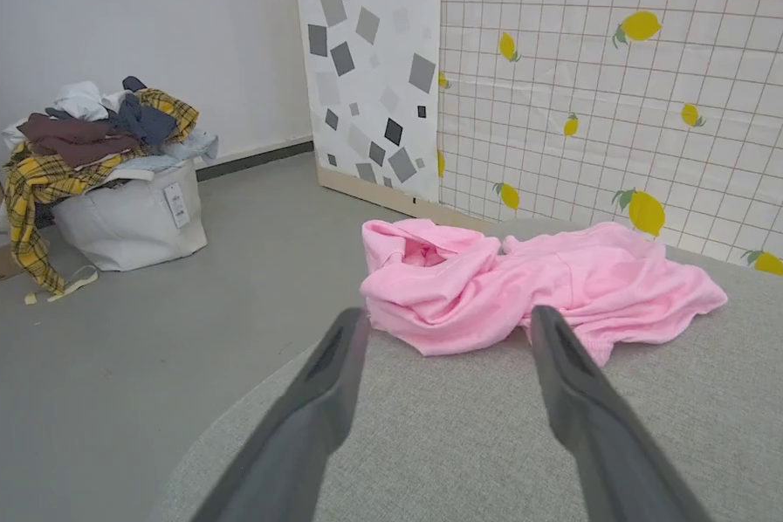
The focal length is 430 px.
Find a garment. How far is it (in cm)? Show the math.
Pixel: (82, 140)
Endpoints: (74, 168), (81, 119)
Apparent span = sqrt((81 - 74)^2 + (168 - 119)^2) = 49 px
Real span ≈ 10.7 cm
Depth = focal length * real span / apparent span = 430 * 10.7 / 49 = 93.9 cm
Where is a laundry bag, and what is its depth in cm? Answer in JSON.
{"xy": [129, 225], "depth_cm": 109.9}
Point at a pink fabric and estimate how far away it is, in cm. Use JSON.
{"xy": [451, 293], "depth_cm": 31.6}
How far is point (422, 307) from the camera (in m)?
0.32
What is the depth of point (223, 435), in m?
0.28
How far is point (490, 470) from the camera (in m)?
0.25
